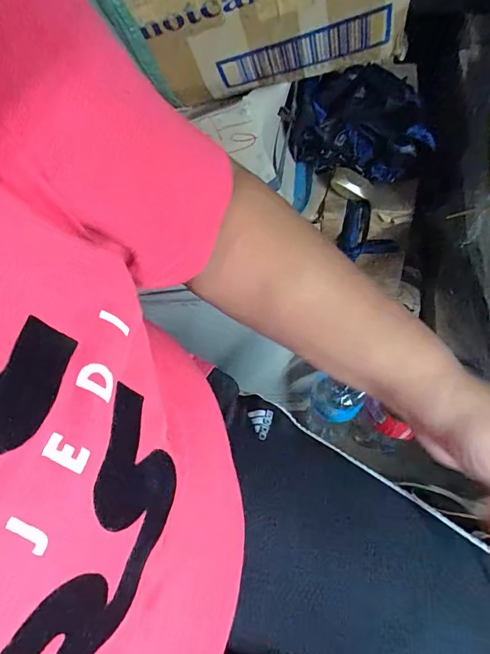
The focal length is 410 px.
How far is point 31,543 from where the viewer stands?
0.374ft

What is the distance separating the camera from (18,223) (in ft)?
0.41

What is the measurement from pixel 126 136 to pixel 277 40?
0.23 metres

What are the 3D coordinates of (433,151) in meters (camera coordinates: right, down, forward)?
(0.222, -0.207, 0.483)

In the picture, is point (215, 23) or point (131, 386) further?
point (215, 23)

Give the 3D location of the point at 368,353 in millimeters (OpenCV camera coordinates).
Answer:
(74, 16, 248)

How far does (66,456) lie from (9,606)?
3.9 cm

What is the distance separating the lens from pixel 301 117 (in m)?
0.49

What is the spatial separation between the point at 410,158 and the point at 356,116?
8.5 centimetres

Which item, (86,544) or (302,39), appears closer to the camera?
(86,544)

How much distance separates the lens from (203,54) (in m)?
0.38

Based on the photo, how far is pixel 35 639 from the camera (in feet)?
0.39

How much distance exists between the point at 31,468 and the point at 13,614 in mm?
38

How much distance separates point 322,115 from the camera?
472 millimetres

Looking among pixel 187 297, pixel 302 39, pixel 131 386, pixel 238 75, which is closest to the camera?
pixel 131 386

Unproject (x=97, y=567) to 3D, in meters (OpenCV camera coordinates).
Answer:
(-0.047, 0.076, 0.130)

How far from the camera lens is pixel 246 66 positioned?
0.39 metres

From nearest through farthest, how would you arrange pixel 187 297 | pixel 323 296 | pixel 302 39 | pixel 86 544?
pixel 86 544, pixel 323 296, pixel 302 39, pixel 187 297

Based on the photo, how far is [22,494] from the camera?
0.374 feet

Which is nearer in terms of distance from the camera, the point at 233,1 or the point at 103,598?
the point at 103,598

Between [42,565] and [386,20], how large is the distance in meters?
0.47

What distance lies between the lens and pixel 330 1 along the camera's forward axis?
326 mm
